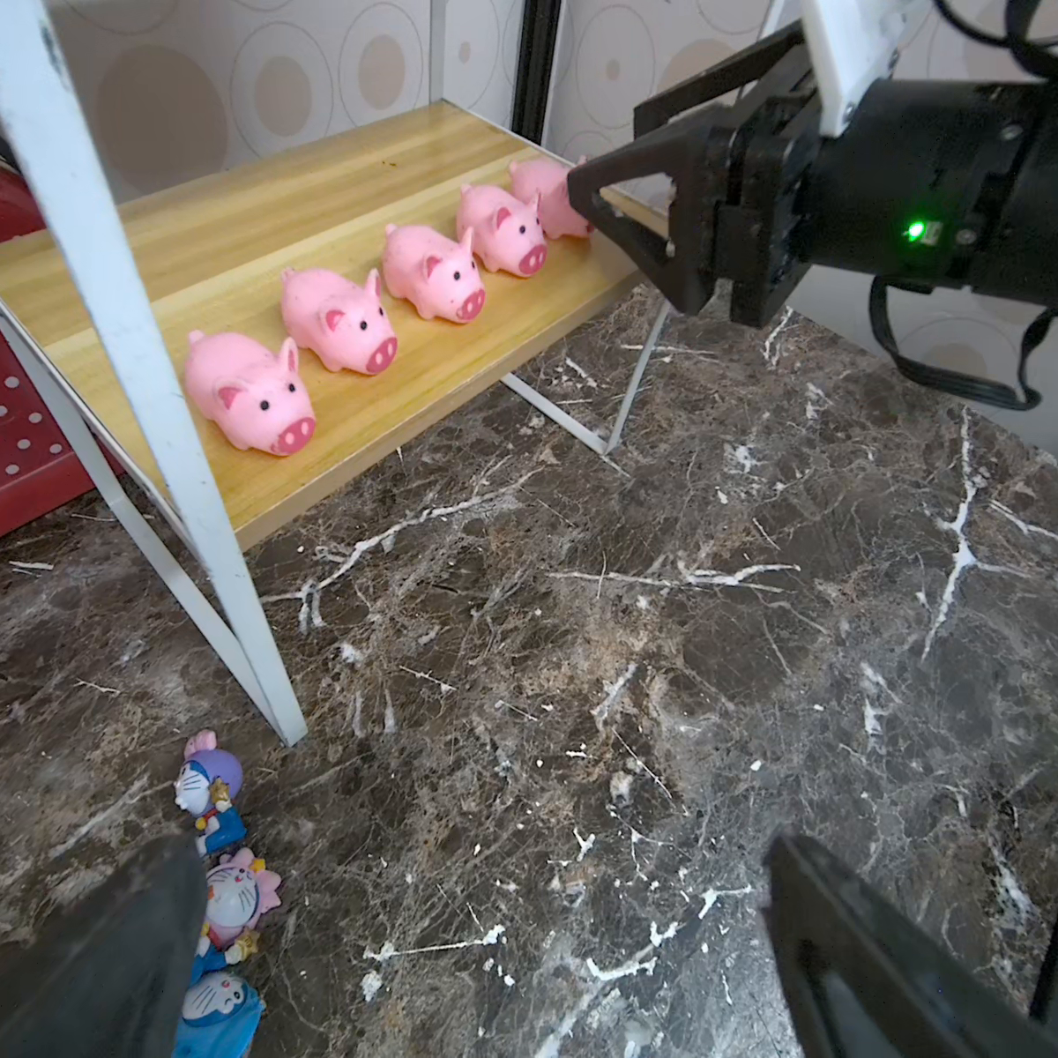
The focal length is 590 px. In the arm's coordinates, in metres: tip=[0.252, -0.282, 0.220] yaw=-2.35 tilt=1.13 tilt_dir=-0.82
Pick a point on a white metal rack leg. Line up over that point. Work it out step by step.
White metal rack leg: pixel (154, 413)
Spot straight below the gripper: (447, 965)
Offset right in the image ≈ -0.079 m
Offset up in the image ≈ 0.088 m
Image right, in the arm's axes = (cos(yaw), sin(yaw)) = (cos(-2.35), sin(-2.35)) = (-0.703, -0.711)
Image up, in the arm's axes = (-sin(yaw), cos(yaw)) = (0.711, -0.703)
Move = offset right · image right + offset up · image up = -0.079 · (-0.703, -0.711) + 0.088 · (0.711, -0.703) = (0.118, -0.006) m
Goal = tip + move = (0.252, -0.282) + (0.118, -0.006) = (0.370, -0.288) m
Length of the move = √(0.118² + (-0.006)²) = 0.118 m
Already lined up (within 0.02 m)? 0.118 ≥ 0.02, so no
